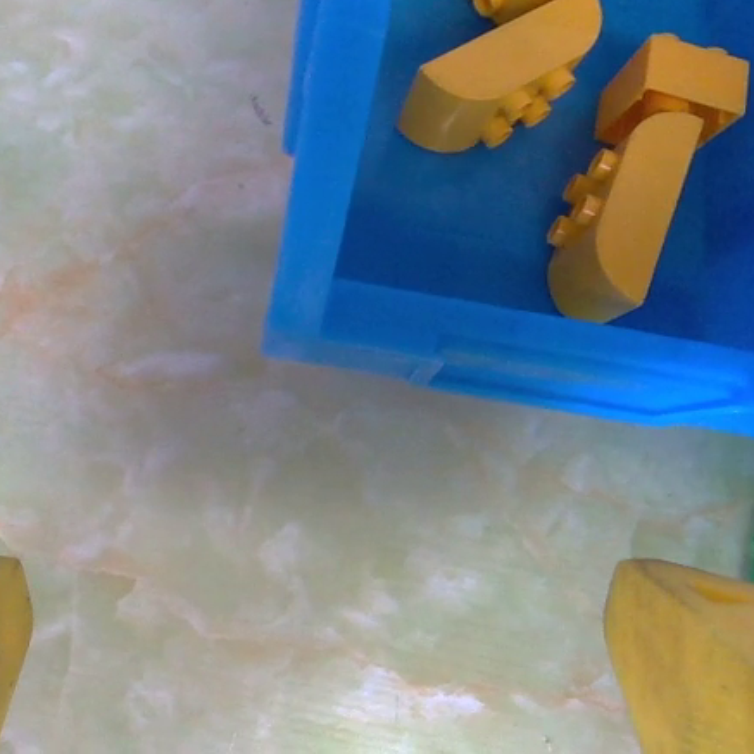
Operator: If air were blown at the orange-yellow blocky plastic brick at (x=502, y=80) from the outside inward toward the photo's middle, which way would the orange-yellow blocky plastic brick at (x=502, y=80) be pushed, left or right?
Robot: left
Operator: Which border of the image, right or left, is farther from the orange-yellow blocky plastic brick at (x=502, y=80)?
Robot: left
